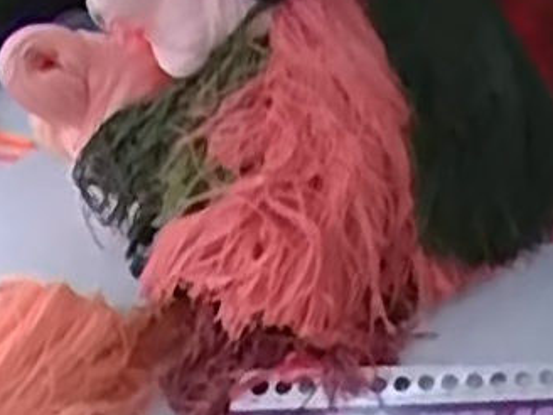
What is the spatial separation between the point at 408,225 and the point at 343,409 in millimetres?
126

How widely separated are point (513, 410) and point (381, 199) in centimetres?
15.5

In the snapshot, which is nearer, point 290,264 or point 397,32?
point 290,264

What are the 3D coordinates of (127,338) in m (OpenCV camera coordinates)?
(-0.089, 0.079, 0.702)

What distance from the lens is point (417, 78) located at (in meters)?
0.741

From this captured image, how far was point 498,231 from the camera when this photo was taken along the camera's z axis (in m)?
0.736

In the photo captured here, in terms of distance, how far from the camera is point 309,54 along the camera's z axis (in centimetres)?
71.7

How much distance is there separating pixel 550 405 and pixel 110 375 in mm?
251

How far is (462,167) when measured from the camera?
0.716 metres

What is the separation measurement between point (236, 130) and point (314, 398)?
178 mm

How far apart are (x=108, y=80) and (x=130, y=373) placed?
22.6 centimetres

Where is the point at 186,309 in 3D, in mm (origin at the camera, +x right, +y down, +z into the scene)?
(-54, 62, 707)

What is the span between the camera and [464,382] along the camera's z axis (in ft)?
2.071

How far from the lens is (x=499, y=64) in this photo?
730 mm

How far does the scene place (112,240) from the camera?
0.834 m

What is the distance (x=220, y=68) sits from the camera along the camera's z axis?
29.22 inches

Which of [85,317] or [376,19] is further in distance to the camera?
[376,19]

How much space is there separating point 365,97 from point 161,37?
0.152 metres

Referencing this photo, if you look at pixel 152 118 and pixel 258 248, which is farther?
pixel 152 118

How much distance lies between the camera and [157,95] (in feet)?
2.589

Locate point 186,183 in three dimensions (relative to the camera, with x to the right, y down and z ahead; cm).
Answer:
(-5.6, -1.5, 73.0)
